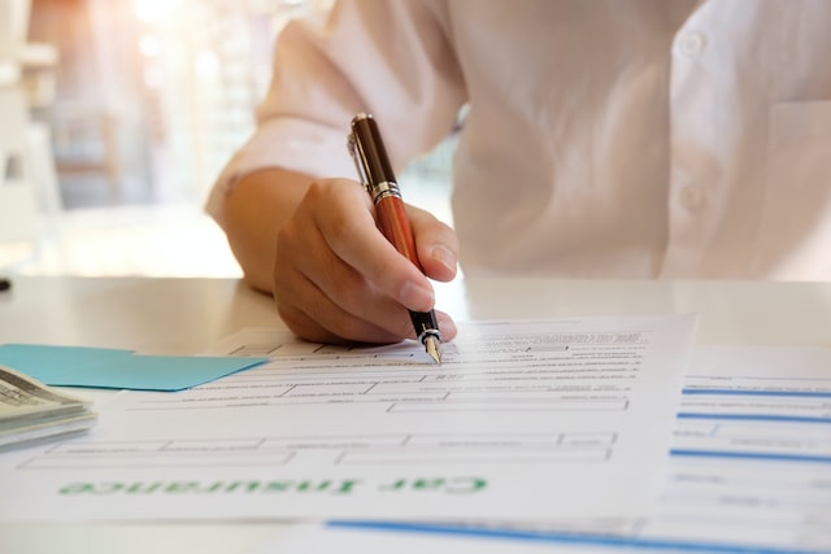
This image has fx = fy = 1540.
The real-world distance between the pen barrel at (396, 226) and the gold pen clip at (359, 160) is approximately 6.3 cm.
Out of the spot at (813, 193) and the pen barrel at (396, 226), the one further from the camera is the spot at (813, 193).
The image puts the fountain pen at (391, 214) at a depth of 75.6 cm.
